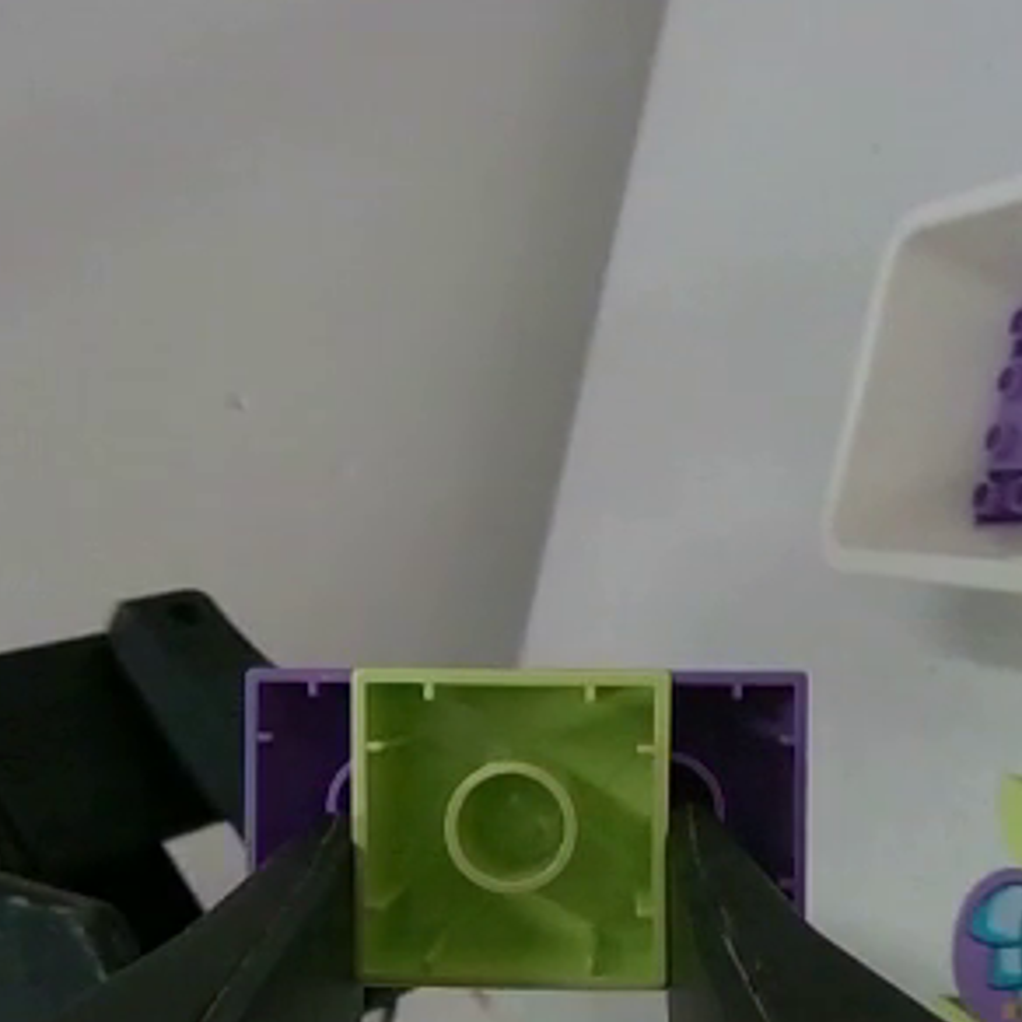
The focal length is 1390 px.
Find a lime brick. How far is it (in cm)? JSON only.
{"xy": [516, 827], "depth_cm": 14.5}
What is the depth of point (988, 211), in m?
0.335
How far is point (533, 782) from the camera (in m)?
0.144
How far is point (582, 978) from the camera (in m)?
0.143
